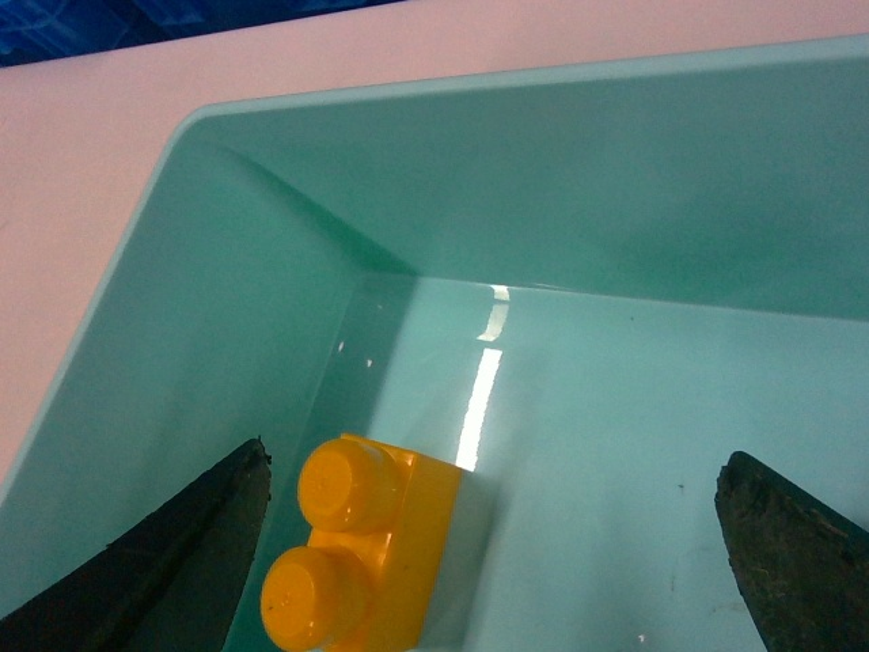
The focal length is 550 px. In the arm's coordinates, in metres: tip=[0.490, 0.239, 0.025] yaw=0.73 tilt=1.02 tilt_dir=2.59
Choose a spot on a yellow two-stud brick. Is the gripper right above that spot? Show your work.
Yellow two-stud brick: at (364, 542)
Where the gripper would land: (589, 521)
Gap right in the picture ≈ -0.059 m
Gap up in the picture ≈ -0.009 m
Picture right, in the arm's axes = (cos(yaw), sin(yaw)) = (cos(0.73), sin(0.73)) = (0.745, 0.667)
Picture up, in the arm's axes = (-sin(yaw), cos(yaw)) = (-0.667, 0.745)
Move = gap right × picture right + gap up × picture up = -0.059 × (0.745, 0.667) + (-0.009) × (-0.667, 0.745) = (-0.038, -0.046) m
Goal = tip + move = (0.490, 0.239) + (-0.038, -0.046) = (0.452, 0.193) m
Length of the move = √((-0.038)² + (-0.046)²) = 0.060 m
Lined up (within 0.02 m)? 0.060 ≥ 0.02, so no
